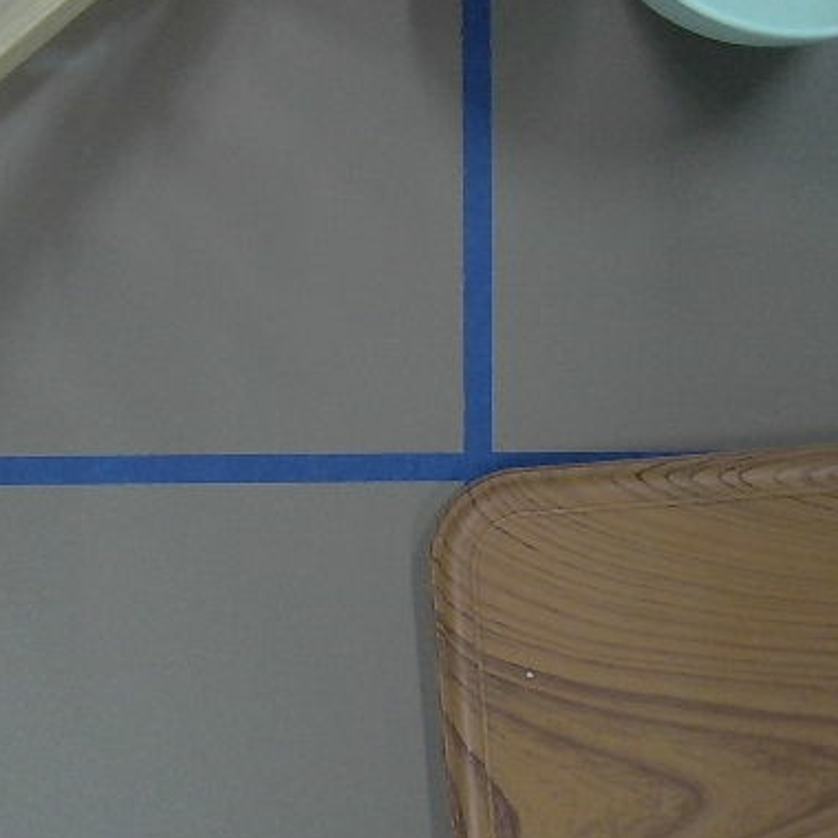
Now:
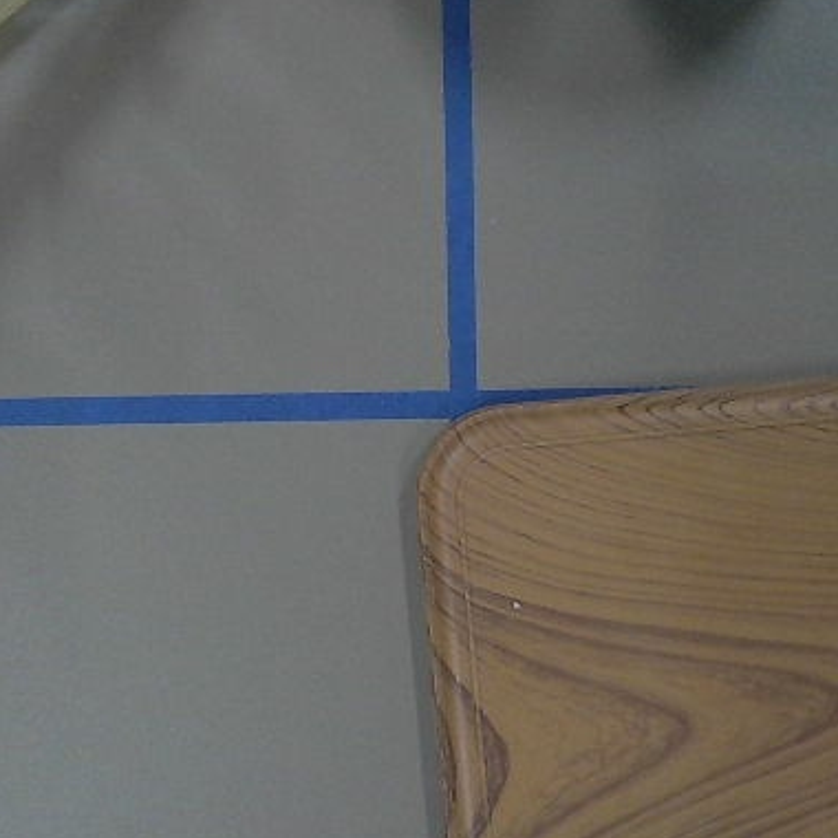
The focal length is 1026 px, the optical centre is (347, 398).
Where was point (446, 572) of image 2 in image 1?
[459, 640]
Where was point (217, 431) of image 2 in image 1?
[227, 491]
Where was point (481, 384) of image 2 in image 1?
[496, 447]
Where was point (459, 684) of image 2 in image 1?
[471, 753]
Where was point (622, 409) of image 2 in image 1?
[640, 475]
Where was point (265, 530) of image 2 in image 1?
[276, 593]
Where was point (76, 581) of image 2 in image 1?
[83, 642]
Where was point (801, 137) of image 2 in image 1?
[827, 199]
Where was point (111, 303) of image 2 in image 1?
[121, 360]
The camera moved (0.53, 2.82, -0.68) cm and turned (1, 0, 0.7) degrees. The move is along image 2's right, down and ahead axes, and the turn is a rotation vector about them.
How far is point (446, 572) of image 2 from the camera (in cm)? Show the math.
Match in image 1: (459, 640)
Lens distortion: small
With the camera's turn undone = (459, 640) rotated by (-1, 0, -0.7) degrees = (463, 658)
Parallax in y = 658 - 572 = 86 px
Pixels from centre = 658 - 398 = 260 px
Depth = (focal length * move down - pixels from centre * move ahead) / parallax = (1026 * 2.82 - 260 * (-0.68)) / 86 = (2893.32 - (-176.8)) / 86 = 3070.12 / 86 = 35.7 cm
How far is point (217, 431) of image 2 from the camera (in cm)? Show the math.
Match in image 1: (227, 491)
Lens distortion: small
With the camera's turn undone = (227, 491) rotated by (-1, 0, -0.7) degrees = (228, 511)
Parallax in y = 511 - 431 = 80 px
Pixels from centre = 511 - 398 = 113 px
Depth = (focal length * move down - pixels from centre * move ahead) / parallax = (1026 * 2.82 - 113 * (-0.68)) / 80 = (2893.32 - (-76.84)) / 80 = 2970.16 / 80 = 37.1 cm
